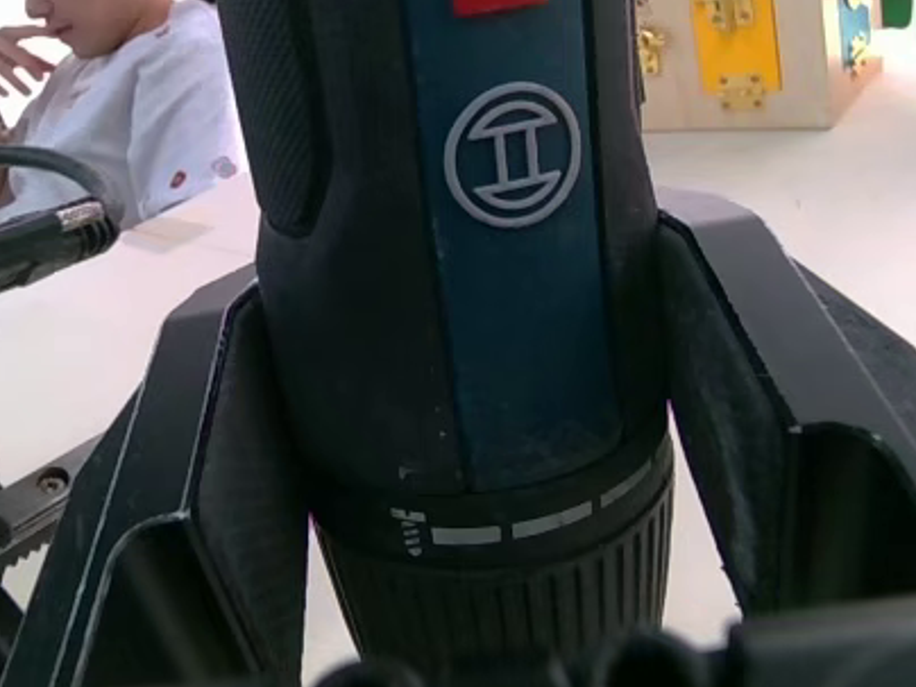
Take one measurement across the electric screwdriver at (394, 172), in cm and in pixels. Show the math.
Physical size: about 3.3 cm
Opposite edges: (255, 184), (642, 153)
Size in pixels = sqrt((642 - 255)^2 + (184 - 153)^2) = 388 px
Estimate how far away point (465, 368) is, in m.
0.07
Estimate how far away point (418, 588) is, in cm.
8.3
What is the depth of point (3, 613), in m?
0.15
